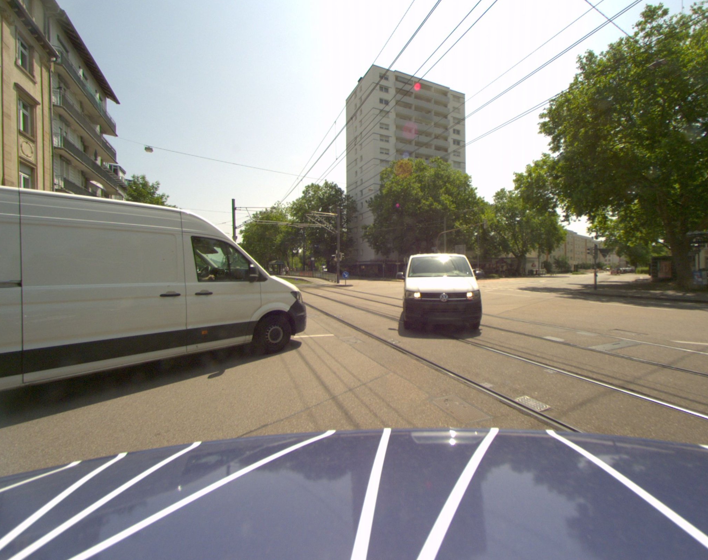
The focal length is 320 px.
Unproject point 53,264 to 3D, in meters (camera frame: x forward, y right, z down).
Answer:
(4.11, -3.45, -0.19)

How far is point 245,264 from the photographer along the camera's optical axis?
5.75 metres

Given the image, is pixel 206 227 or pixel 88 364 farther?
pixel 206 227

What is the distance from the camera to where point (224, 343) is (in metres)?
5.36

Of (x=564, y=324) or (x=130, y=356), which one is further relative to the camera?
(x=564, y=324)

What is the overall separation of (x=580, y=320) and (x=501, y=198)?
67.7m

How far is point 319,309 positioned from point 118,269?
8735 millimetres

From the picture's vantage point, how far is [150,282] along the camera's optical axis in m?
4.74

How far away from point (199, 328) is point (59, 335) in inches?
59.0

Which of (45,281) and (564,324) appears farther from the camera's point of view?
(564,324)

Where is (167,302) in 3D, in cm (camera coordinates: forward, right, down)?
(485, -260, 30)

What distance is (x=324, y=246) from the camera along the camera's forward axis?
73.8m

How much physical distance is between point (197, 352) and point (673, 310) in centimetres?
1568

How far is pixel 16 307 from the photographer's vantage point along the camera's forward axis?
3890 mm

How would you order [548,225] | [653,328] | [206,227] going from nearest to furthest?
[206,227] → [653,328] → [548,225]

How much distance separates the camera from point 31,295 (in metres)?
3.99

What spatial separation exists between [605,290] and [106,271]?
25175mm

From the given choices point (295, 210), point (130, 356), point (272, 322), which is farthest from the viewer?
point (295, 210)

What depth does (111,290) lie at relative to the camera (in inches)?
175

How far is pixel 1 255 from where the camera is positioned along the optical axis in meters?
3.85

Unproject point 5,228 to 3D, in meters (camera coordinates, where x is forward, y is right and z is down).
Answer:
(3.89, -3.74, -0.56)

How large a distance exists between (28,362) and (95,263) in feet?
4.07

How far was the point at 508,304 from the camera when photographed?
43.5 ft
